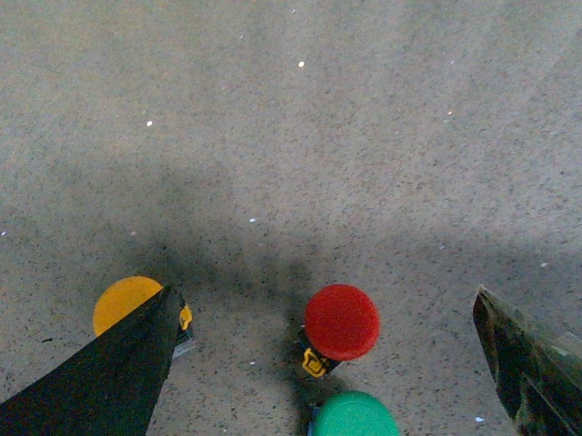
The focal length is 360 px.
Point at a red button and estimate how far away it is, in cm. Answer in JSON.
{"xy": [341, 322], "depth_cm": 17.1}
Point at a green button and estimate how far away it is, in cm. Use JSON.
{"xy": [355, 417], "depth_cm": 15.0}
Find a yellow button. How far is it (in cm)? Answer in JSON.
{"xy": [123, 302], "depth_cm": 18.2}
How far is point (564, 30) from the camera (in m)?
0.433
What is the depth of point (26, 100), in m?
0.359
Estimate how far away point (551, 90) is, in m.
0.375
